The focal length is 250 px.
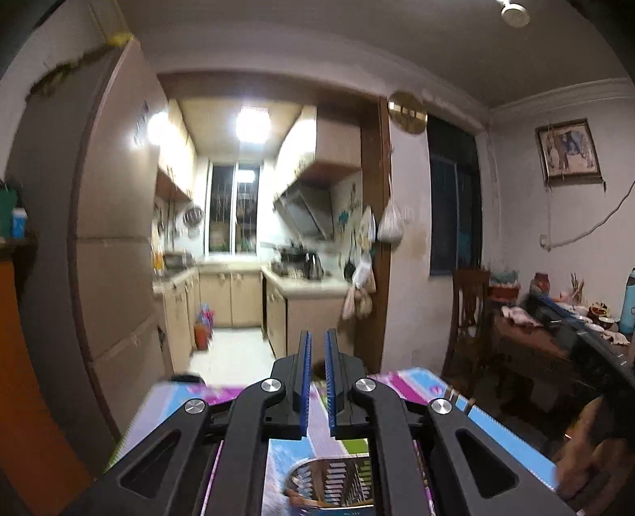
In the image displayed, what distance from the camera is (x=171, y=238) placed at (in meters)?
2.917

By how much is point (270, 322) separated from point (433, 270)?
1.533 meters

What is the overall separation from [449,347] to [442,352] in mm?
75

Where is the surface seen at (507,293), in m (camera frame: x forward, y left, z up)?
(1.599, -1.563, -0.269)

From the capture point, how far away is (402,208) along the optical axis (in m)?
1.508

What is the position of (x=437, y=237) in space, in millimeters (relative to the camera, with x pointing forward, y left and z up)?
(1728, -908, 164)

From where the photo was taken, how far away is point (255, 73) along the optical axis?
1156mm

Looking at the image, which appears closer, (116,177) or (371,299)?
(116,177)

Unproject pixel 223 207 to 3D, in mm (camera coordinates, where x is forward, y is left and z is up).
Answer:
(3289, 1324, 722)

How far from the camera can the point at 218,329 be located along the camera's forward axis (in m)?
2.871

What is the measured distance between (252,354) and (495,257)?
8.377ft

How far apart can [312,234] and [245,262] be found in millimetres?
1080

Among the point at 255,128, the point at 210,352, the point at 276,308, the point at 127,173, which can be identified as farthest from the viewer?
the point at 255,128

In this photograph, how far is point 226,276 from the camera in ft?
9.311

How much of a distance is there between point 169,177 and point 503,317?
8.706 feet

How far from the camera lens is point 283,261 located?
2443 millimetres

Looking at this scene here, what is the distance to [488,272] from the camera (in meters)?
1.726

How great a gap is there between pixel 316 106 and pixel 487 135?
1746 millimetres

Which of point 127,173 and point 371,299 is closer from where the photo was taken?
point 127,173

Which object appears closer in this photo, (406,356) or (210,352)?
(406,356)

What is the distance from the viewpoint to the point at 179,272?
2285 millimetres

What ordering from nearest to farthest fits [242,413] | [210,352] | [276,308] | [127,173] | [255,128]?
[242,413]
[127,173]
[276,308]
[210,352]
[255,128]

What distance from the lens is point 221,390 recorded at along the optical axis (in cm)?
52.7
